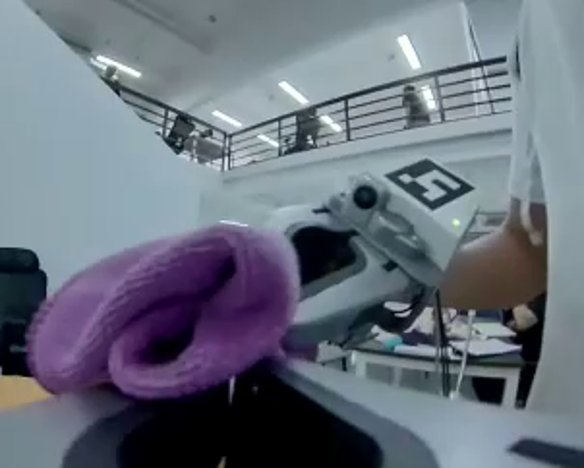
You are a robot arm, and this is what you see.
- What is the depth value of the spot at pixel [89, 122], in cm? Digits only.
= 194.1
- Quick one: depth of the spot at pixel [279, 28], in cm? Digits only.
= 493.5
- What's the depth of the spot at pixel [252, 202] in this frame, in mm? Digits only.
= 4996
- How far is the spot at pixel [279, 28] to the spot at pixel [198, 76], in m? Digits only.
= 2.396
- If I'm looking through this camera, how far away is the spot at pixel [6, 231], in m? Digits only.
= 1.453
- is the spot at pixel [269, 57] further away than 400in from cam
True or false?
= false
